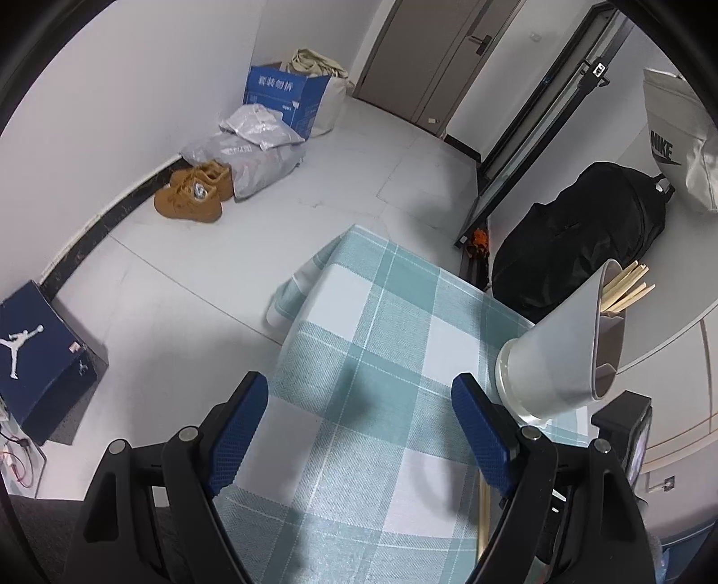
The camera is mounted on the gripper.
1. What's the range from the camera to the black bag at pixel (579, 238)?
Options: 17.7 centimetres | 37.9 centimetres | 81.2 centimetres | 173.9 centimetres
37.9 centimetres
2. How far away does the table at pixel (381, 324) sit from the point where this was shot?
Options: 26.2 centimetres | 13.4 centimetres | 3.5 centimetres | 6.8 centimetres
26.2 centimetres
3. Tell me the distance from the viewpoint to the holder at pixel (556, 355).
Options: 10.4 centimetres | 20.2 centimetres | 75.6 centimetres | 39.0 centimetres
20.2 centimetres
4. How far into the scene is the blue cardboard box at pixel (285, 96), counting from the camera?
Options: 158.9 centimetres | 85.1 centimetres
85.1 centimetres
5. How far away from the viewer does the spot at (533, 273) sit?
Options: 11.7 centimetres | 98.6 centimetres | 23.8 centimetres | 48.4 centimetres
48.4 centimetres
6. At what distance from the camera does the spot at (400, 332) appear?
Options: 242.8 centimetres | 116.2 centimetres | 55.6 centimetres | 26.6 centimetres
26.6 centimetres
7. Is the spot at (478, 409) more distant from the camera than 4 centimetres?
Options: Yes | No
Yes
